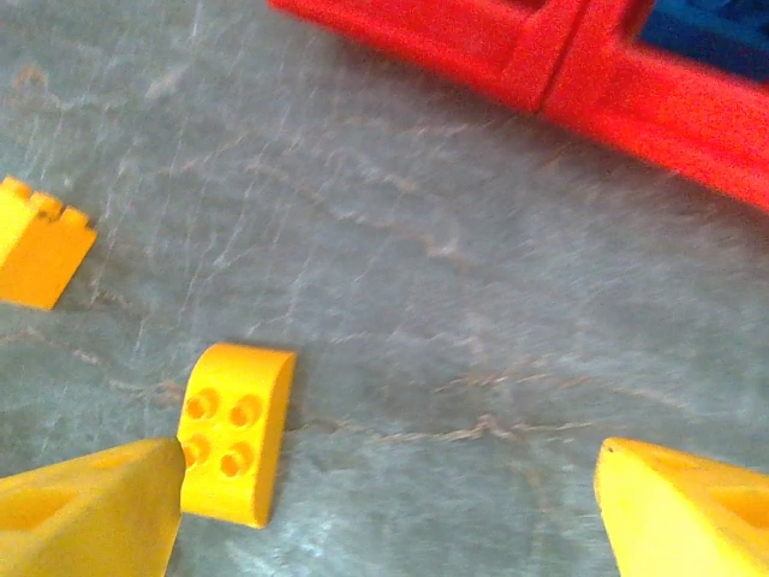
(1) Give the true size of the plain yellow block at [238, 387] along its longest axis. In centimeters, please.
Solution: 6.0
(2) The plain yellow block at [238, 387]: how wide in centimeters?
Solution: 3.5
